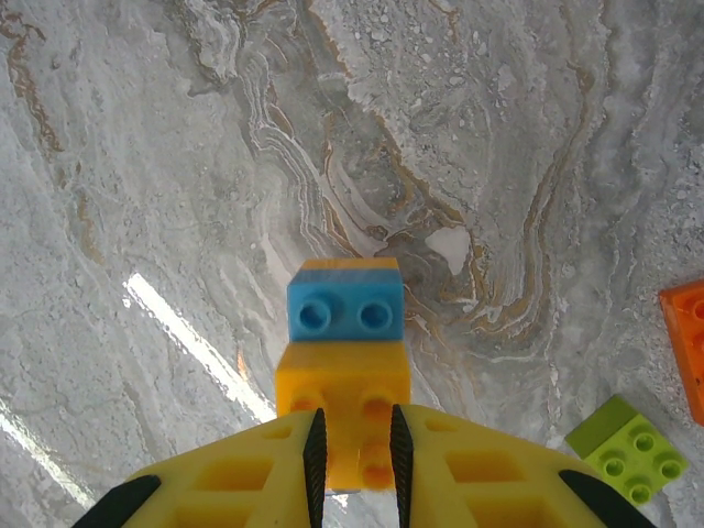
### Gust hitting the lime green brick seen at (614, 413) on its outward-facing side: would it move left or right in the photo?
Left

### Shifting the blue brick seen at (336, 305) which way, right or left in the camera view, would widen the horizontal gap between it and the orange brick seen at (683, 303)?
Left

### Which side of the orange brick seen at (683, 303), left or right in the camera view, faces away from the blue brick seen at (336, 305)?
Right

### If the two objects were actually the same size, which would look smaller in the image, the blue brick seen at (336, 305) or the lime green brick seen at (614, 413)?
The lime green brick

### Bucketing x into two bins where bin 0 is the left half, which does the lime green brick seen at (614, 413) fall in, column 0 or column 1?
Column 1

